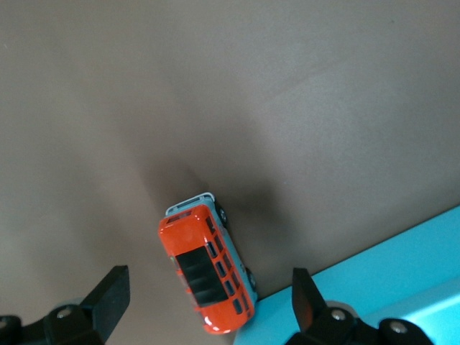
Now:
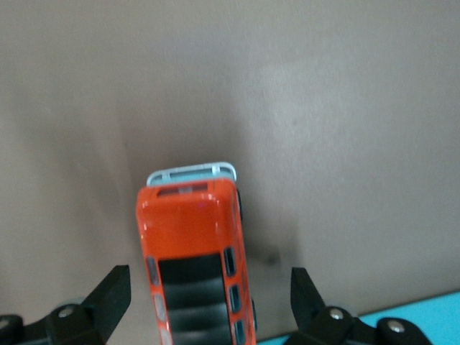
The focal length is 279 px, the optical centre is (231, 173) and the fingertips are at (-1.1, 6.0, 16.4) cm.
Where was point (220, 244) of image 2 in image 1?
[204, 241]
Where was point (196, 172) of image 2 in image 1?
[191, 201]
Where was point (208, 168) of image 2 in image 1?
[197, 198]
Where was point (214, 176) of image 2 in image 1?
[200, 202]
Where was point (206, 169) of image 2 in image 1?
[196, 198]
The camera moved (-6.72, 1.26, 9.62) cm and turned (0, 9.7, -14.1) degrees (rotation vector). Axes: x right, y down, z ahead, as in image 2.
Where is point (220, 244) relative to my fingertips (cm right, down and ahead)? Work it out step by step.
In image 1: (204, 241)
Lens distortion: small
Without the rotation = (204, 241) rotated by (0, -9.7, 14.1) degrees = (139, 229)
Shift in x = 139 - 220 = -81 px
Pixels from centre = 139 - 231 = -92 px
Depth = (focal length * move right - pixels from centre * move ahead) / shift = (279 * (-6.72) - (-92) * 9.62) / (-81) = (-1874.88 - (-885.04)) / (-81) = -989.84 / (-81) = 12.2 cm
Right of the camera = (x - centre x) * depth / focal length = (220 - 231) * 12.2 / 279 = -0.5 cm
Down from the camera = (y - centre y) * depth / focal length = (244 - 173) * 12.2 / 279 = 3.1 cm
From the fingertips = (right, down, depth) - fingertips = (-0.5, 3.1, 12.2) - (-1.1, 6.0, 16.4) = (0.6, -2.9, -4.2) cm
Between the fingers? no
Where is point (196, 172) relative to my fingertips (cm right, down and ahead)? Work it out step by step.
In image 1: (191, 201)
Lens distortion: small
Without the rotation = (191, 201) rotated by (0, -9.7, 14.1) degrees = (136, 185)
Shift in x = 136 - 196 = -60 px
Pixels from centre = 136 - 231 = -95 px
Depth = (focal length * move right - pixels from centre * move ahead) / shift = (279 * (-6.72) - (-95) * 9.62) / (-60) = (-1874.88 - (-913.9)) / (-60) = -960.98 / (-60) = 16.0 cm
Right of the camera = (x - centre x) * depth / focal length = (196 - 231) * 16.0 / 279 = -2.0 cm
Down from the camera = (y - centre y) * depth / focal length = (172 - 173) * 16.0 / 279 = -0.1 cm
From the fingertips = (right, down, depth) - fingertips = (-2.0, -0.1, 16.0) - (-1.1, 6.0, 16.4) = (-0.9, -6.1, -0.4) cm
Between the fingers? no
